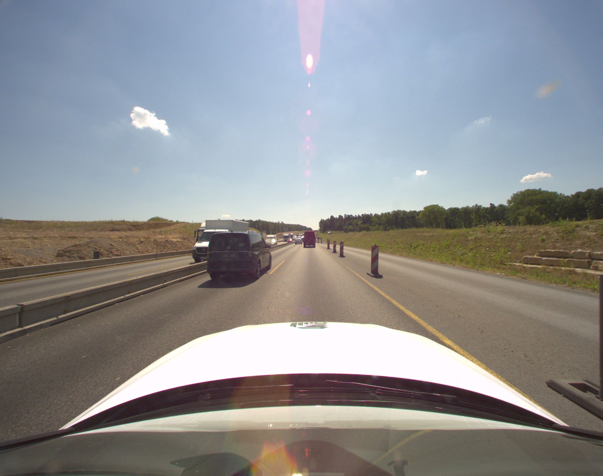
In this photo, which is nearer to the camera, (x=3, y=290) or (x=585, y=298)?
(x=585, y=298)

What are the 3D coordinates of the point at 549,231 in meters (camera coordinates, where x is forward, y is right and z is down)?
(12.70, 13.72, -0.30)

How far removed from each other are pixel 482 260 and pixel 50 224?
87231 mm

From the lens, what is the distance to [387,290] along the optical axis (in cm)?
635

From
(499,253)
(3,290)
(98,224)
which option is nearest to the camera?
(3,290)

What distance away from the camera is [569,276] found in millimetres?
9067

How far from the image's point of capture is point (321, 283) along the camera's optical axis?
7416 millimetres

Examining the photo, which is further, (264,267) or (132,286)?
(264,267)

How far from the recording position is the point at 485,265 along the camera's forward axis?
13.4 meters

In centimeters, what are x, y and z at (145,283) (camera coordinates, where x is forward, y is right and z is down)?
(656, -465, 135)

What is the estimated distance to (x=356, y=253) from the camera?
69.7 ft

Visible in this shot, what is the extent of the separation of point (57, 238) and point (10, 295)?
43.5m

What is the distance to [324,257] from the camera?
17350mm

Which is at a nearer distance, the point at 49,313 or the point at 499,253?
the point at 49,313

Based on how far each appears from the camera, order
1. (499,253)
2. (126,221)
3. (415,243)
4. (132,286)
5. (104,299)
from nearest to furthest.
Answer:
(104,299) < (132,286) < (499,253) < (415,243) < (126,221)

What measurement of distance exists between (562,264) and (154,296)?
15.6m

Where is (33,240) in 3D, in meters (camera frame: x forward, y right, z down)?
(33.07, -39.94, 0.57)

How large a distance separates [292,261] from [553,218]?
15711 millimetres

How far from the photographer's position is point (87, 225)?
57784 mm

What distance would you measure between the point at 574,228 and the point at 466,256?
17.2ft

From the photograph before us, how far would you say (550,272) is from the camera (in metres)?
9.89

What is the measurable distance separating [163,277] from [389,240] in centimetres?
3087

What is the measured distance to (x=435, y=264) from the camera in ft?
40.7
